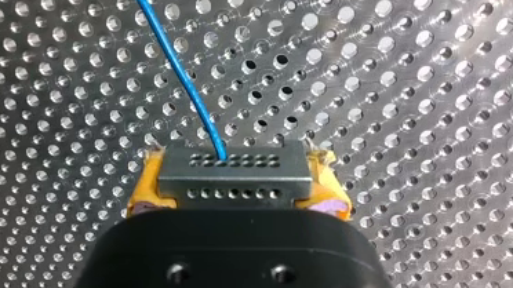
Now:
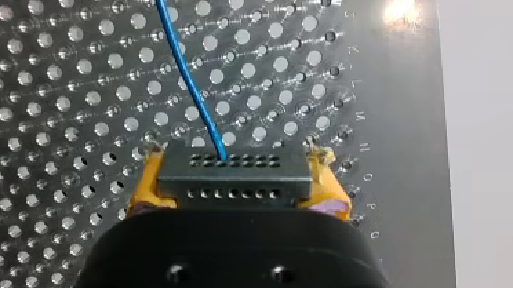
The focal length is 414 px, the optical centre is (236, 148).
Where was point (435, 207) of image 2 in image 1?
out of view
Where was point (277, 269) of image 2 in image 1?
on the gripper
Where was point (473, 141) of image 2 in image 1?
out of view
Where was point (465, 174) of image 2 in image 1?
out of view
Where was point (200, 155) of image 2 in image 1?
on the gripper
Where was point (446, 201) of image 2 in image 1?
out of view
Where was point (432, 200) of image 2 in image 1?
out of view
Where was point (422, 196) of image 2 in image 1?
out of view
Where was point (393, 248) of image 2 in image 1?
out of view
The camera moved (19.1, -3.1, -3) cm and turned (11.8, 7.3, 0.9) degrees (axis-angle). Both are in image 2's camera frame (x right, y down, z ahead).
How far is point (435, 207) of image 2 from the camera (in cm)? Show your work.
In image 1: out of view, so can't triangulate
Depth ≈ 29.6 cm
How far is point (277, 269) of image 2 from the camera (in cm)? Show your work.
In image 1: it moves with the camera, so can't triangulate
Depth ≈ 7.5 cm
